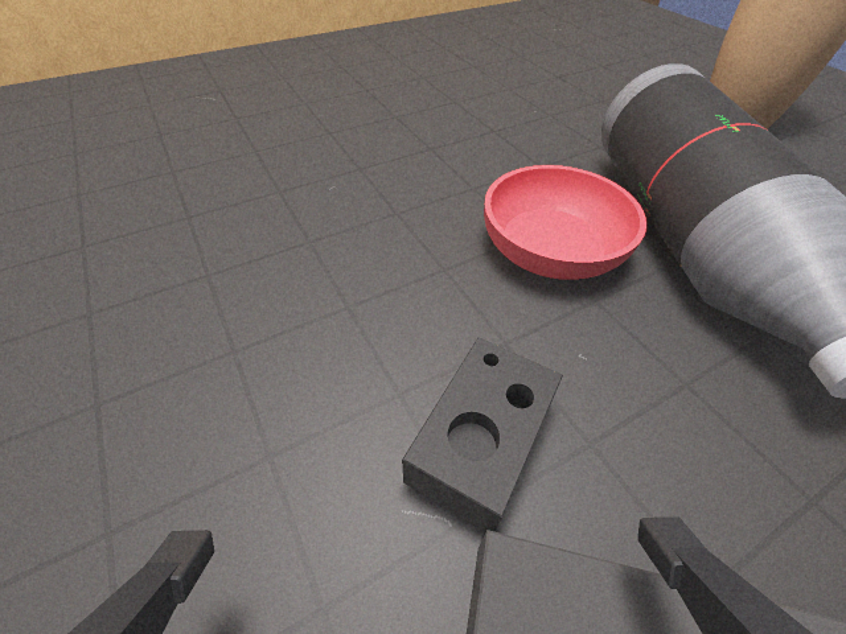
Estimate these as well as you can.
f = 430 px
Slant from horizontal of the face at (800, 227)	37 degrees
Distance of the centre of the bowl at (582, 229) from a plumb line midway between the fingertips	0.189 meters
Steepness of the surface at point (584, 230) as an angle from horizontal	1 degree
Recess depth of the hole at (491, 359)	0.008 meters
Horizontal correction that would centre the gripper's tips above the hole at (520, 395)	0.067 meters
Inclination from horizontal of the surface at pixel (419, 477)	89 degrees
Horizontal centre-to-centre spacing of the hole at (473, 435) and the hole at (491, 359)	0.035 meters
